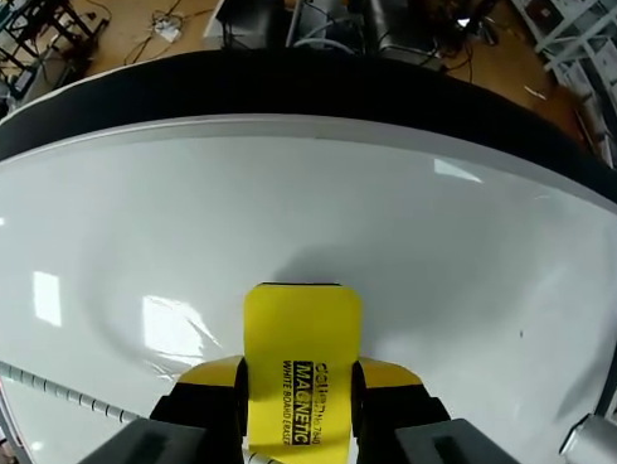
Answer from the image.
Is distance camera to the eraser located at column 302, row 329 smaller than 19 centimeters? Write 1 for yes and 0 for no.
1
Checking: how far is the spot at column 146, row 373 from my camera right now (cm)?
13.5
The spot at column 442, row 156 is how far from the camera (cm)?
15.7
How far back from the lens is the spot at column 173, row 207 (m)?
0.147
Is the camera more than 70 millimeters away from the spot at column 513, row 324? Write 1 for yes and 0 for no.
1
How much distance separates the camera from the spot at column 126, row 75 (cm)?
15.9
